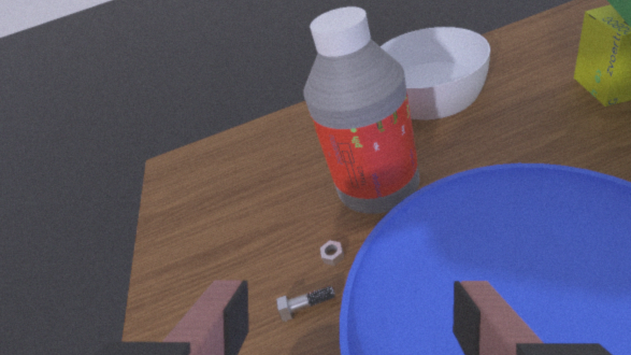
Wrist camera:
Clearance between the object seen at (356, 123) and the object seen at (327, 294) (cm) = 5.9
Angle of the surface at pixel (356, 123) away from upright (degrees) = 0
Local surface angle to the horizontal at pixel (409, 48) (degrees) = 81
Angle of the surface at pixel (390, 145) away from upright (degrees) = 0
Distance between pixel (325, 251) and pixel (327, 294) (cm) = 3.1
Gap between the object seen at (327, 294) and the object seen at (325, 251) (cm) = 1.7
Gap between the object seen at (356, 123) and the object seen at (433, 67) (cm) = 3.6
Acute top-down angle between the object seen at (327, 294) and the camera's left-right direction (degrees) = 11
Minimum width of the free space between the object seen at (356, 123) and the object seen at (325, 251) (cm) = 3.0
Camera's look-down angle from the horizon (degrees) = 41
